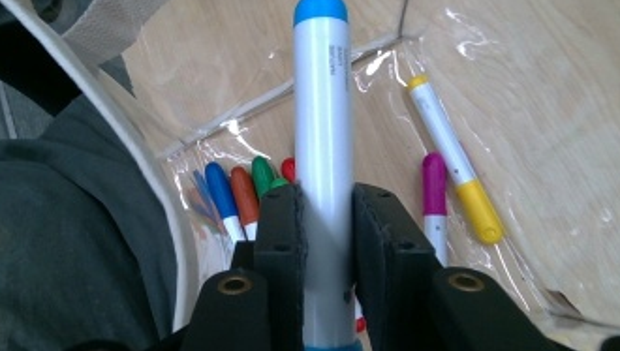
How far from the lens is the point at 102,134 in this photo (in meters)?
0.391

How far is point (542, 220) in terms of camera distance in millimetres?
299

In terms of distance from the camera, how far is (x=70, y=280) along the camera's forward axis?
288mm

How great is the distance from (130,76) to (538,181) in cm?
33.7

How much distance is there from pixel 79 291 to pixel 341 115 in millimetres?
268

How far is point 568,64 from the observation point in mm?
320

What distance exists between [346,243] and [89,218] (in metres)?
0.290

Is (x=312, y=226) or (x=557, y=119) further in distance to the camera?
(x=557, y=119)

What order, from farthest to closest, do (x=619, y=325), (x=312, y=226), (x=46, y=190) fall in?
(x=46, y=190) > (x=619, y=325) > (x=312, y=226)

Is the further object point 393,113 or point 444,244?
point 393,113

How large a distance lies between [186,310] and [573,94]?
0.331m

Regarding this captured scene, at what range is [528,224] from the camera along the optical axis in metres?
0.300

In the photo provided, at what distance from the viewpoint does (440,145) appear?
0.995ft

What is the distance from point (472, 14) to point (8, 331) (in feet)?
1.323

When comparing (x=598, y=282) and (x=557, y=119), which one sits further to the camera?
(x=557, y=119)

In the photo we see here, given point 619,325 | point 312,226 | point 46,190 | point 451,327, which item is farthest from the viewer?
point 46,190

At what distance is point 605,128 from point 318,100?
0.289m

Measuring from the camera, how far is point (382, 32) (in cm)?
33.7

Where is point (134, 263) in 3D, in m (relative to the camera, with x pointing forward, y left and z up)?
(0.328, 0.146, -0.073)

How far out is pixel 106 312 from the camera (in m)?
0.294

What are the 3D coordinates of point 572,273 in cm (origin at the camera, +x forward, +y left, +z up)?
(29.1, -18.3, -6.9)

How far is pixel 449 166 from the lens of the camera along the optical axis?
29.9cm

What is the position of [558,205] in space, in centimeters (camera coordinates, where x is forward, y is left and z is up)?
(30.1, -17.9, -2.2)
